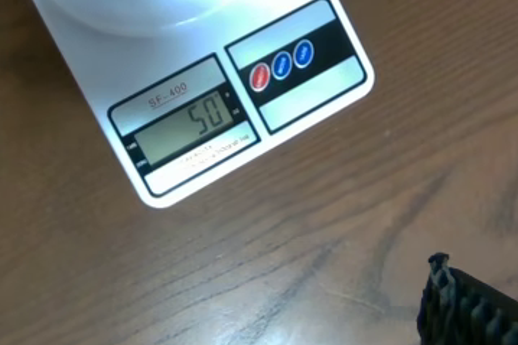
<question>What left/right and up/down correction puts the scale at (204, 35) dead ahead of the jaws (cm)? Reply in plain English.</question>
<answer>Relative to where the gripper currently aims, the scale lies 0.1 cm right and 0.4 cm up.</answer>
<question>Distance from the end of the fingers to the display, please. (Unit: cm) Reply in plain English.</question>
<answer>The distance from the fingertips to the display is 16.5 cm.</answer>
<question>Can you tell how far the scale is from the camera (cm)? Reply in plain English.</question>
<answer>The scale has a depth from the camera of 25.8 cm.</answer>
